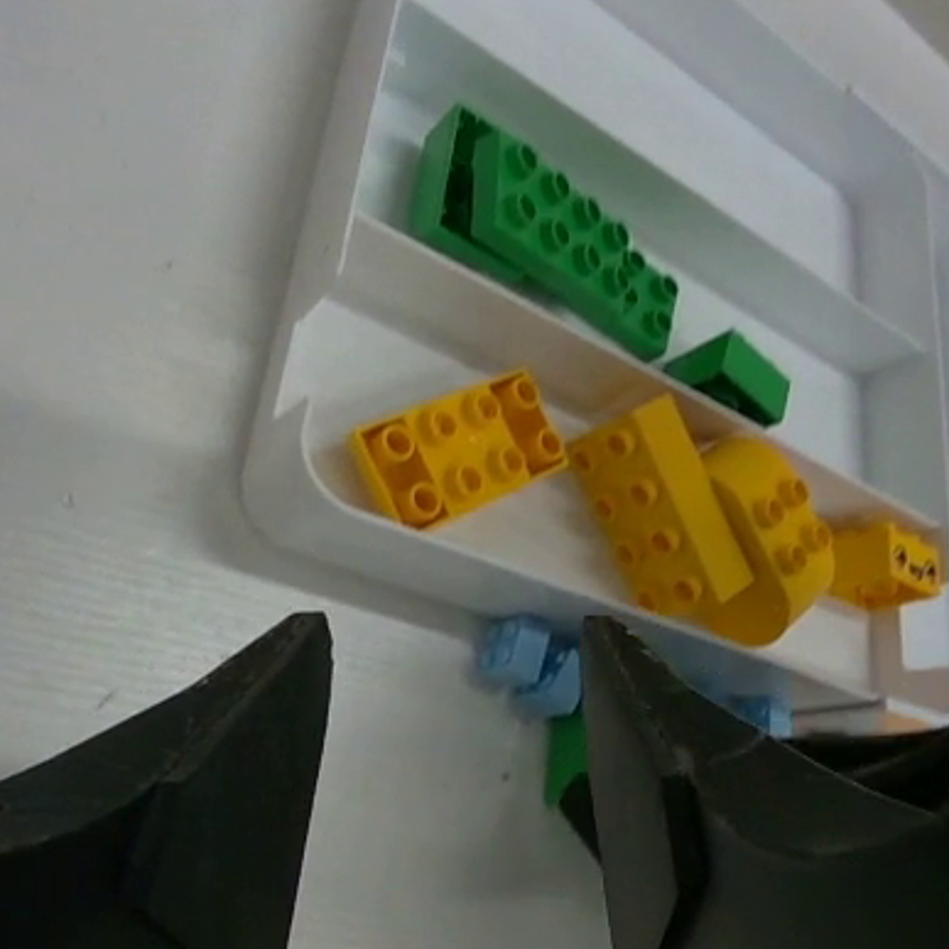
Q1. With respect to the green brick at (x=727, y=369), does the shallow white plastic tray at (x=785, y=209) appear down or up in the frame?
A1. up

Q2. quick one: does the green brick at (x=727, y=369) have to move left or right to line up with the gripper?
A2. left

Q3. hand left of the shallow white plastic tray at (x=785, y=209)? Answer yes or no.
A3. yes

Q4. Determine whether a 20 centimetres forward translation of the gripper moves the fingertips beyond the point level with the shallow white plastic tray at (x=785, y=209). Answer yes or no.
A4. no

